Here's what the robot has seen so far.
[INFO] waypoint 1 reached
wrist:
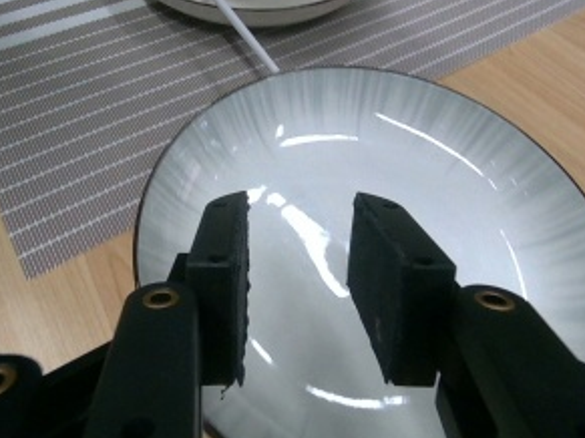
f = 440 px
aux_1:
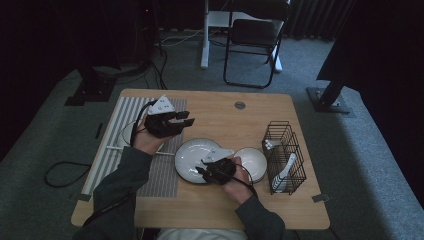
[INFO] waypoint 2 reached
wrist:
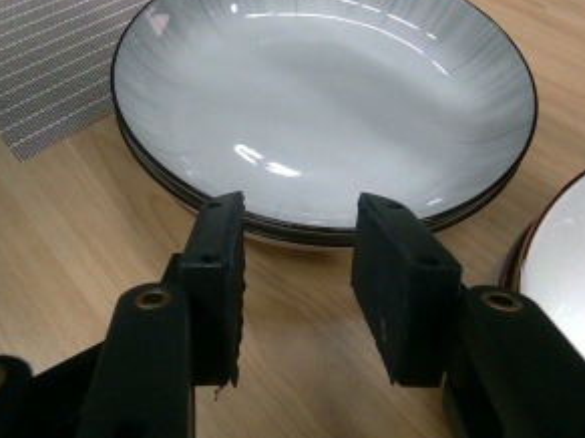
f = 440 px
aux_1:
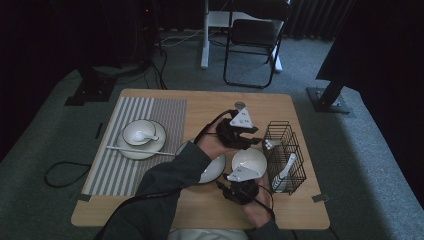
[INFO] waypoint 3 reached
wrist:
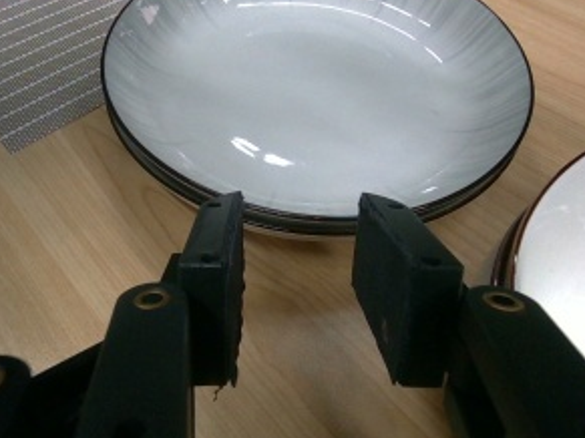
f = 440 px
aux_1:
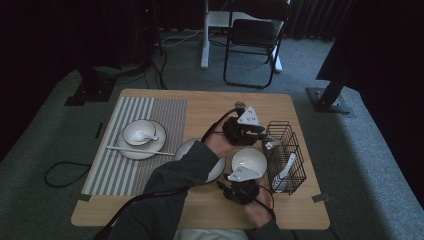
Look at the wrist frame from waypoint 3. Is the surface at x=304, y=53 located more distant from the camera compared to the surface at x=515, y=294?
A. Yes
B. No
A.
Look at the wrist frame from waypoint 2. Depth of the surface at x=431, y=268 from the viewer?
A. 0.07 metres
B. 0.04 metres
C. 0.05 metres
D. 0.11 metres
A.
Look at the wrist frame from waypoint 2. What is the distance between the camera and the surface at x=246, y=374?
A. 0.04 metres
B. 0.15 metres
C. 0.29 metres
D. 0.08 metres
B.
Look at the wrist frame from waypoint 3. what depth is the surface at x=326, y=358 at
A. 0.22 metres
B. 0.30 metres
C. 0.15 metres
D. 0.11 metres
C.
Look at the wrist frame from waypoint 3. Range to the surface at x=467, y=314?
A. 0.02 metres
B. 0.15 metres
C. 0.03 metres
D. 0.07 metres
D.
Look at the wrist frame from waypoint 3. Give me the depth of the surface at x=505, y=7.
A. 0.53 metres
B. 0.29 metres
B.
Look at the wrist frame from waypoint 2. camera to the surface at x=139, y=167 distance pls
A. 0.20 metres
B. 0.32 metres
A.
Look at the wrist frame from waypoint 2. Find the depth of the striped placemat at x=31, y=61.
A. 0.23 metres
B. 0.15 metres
A.
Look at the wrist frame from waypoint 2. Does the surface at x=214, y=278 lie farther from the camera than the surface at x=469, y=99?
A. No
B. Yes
A.
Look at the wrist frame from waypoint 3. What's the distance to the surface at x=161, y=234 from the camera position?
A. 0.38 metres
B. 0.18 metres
B.
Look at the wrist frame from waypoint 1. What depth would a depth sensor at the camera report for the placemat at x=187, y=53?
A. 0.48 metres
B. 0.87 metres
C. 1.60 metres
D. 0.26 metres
D.
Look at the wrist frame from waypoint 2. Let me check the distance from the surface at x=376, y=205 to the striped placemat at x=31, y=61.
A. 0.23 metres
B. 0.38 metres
A.
